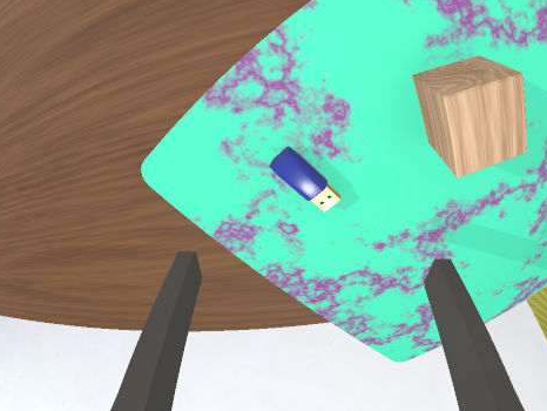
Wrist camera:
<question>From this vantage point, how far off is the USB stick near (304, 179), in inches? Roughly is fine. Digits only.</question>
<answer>6</answer>
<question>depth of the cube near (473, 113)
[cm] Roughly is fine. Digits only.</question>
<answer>10</answer>
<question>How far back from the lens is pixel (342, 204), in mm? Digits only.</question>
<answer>169</answer>
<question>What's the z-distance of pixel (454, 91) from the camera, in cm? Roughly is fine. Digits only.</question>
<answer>9</answer>
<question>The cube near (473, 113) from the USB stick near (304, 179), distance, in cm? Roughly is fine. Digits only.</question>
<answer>8</answer>
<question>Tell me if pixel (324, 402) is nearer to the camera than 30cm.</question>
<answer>No.</answer>
